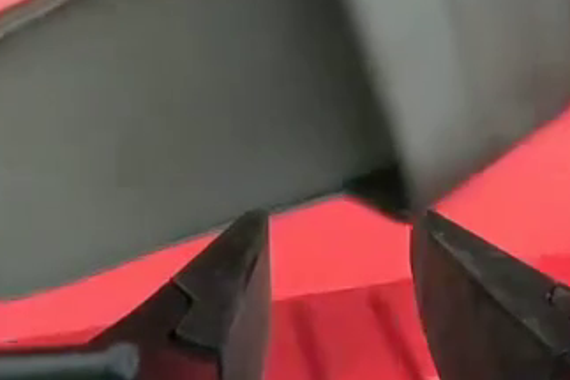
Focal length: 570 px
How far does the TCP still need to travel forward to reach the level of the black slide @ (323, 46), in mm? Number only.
94

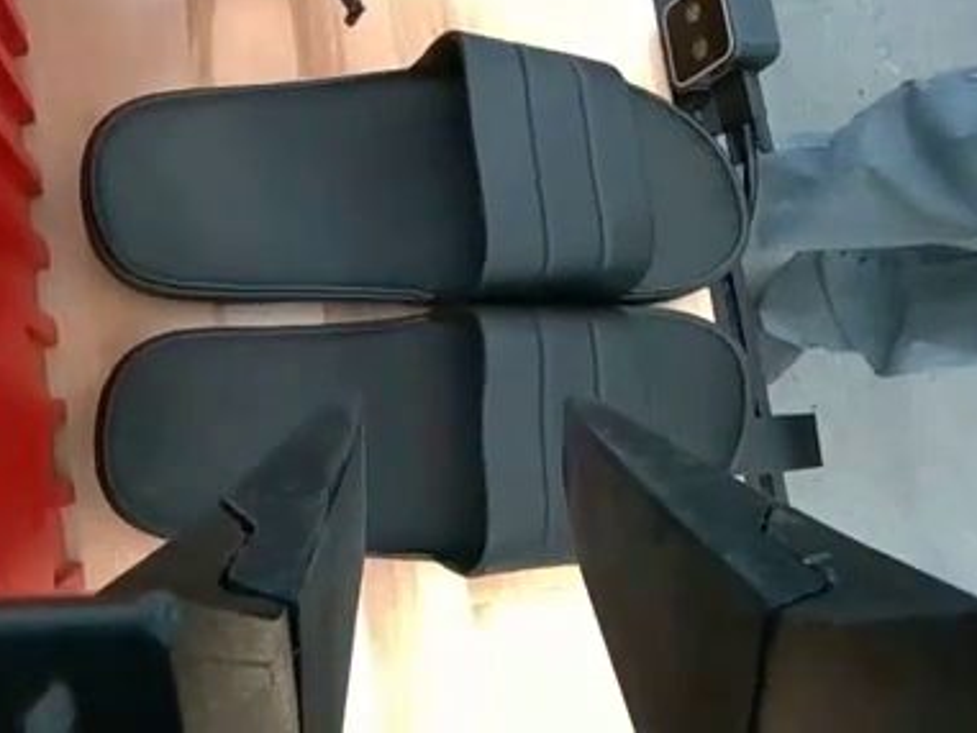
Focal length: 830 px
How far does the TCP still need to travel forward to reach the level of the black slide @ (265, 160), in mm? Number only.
241

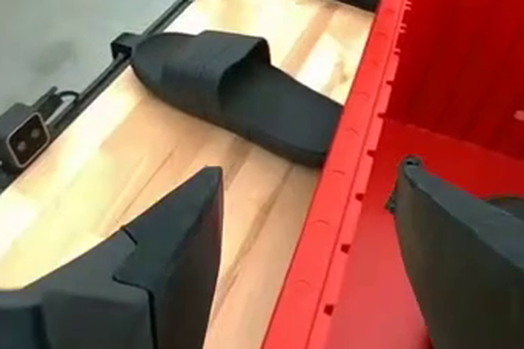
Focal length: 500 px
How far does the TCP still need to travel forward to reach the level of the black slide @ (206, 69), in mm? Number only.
394

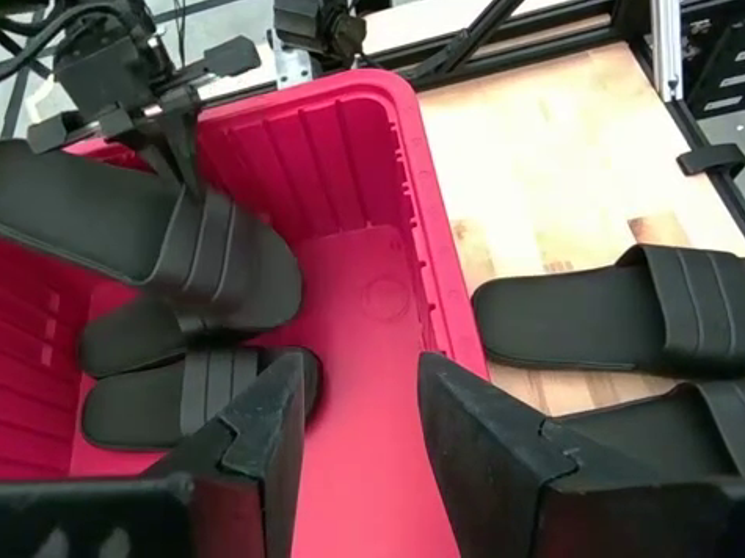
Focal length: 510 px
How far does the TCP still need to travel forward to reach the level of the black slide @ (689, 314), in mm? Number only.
284

